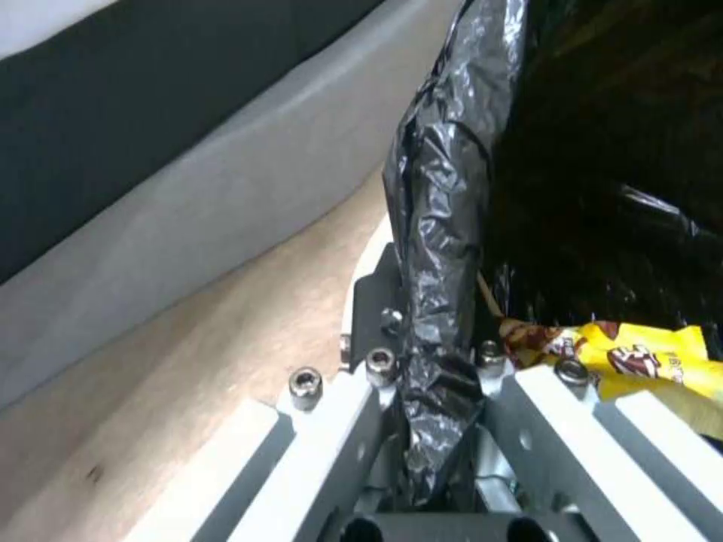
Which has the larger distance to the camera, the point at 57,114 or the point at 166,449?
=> point at 166,449
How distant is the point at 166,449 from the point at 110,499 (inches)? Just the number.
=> 2.6
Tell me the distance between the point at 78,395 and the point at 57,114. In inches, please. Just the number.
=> 11.3
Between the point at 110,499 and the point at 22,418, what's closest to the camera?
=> point at 110,499
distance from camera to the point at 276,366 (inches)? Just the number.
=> 18.0
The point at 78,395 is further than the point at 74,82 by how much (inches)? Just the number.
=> 5.8
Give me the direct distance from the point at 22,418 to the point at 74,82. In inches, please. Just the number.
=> 13.8
